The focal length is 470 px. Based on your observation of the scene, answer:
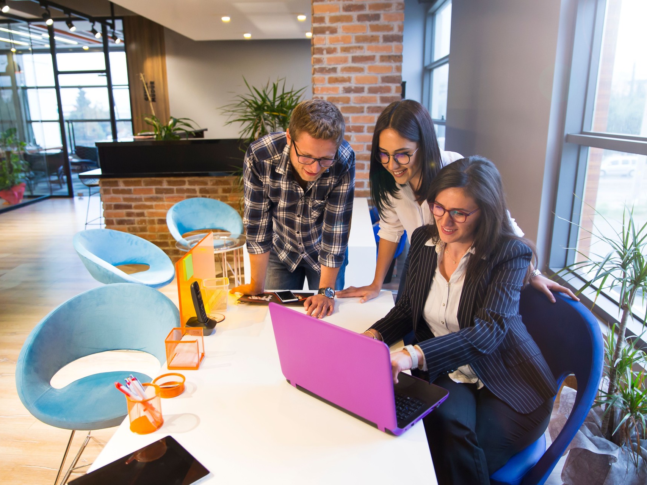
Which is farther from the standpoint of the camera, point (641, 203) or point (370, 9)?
point (370, 9)

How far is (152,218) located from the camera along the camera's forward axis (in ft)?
17.5

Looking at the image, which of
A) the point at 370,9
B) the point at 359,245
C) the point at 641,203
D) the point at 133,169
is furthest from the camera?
the point at 133,169

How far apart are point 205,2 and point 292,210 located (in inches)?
184

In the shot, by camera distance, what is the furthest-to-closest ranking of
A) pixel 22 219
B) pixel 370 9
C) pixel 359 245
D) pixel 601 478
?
1. pixel 22 219
2. pixel 370 9
3. pixel 359 245
4. pixel 601 478

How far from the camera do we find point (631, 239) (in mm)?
2261

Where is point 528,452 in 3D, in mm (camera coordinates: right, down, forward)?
(603, 620, 1402)

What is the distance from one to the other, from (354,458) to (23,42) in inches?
380

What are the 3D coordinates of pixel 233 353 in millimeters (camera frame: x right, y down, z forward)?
(-292, 359, 1518)

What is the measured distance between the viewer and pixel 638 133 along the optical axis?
2.20 meters

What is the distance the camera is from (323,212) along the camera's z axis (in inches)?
79.8

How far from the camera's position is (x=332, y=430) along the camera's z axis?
3.79ft

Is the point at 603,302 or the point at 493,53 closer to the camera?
the point at 603,302

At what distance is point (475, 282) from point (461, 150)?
3.73 meters

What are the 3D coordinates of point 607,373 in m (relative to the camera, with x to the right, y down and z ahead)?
(1.20, 0.55, 2.01)

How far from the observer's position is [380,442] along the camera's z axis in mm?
1113

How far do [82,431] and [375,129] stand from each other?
7.17 feet

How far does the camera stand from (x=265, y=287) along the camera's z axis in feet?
7.56

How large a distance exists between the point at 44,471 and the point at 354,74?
335 centimetres

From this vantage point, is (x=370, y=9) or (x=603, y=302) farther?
(x=370, y=9)

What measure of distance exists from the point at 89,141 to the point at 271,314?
981 cm

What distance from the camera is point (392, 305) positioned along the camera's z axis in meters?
1.90

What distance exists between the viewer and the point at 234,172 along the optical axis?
16.9 ft
